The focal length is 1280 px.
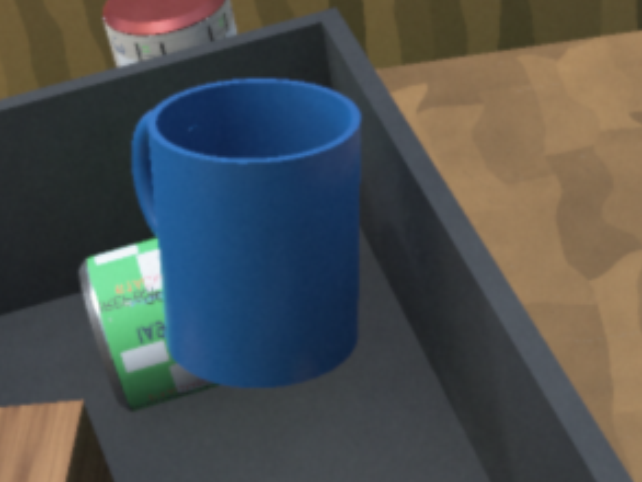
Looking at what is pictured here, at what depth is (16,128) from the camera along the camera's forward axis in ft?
2.02

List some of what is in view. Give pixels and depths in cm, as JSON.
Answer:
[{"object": "mug", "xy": [255, 228], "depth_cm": 46.3}]

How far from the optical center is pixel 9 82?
3.669 ft

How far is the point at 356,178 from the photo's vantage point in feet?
1.59

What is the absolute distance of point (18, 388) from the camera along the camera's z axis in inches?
24.79

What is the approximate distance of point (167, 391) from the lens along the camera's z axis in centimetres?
57.6

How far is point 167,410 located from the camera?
60.3 centimetres

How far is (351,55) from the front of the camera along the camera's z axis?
0.60 m

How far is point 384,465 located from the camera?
0.56 metres
